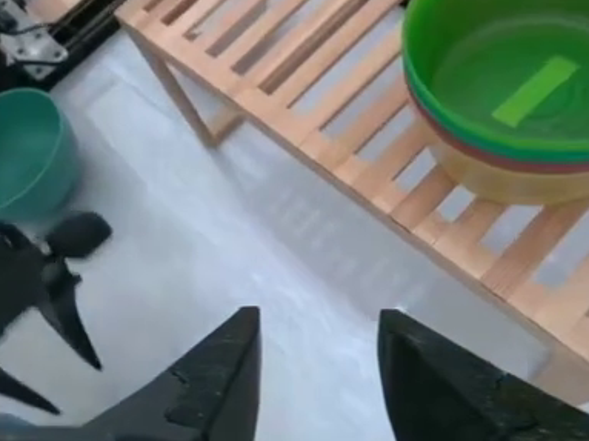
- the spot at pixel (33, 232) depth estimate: 55 centimetres
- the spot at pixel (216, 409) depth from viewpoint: 6 centimetres
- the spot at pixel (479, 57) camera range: 25 centimetres
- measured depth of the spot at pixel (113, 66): 64 centimetres
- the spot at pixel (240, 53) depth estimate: 33 centimetres
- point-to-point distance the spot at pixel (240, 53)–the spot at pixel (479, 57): 15 centimetres
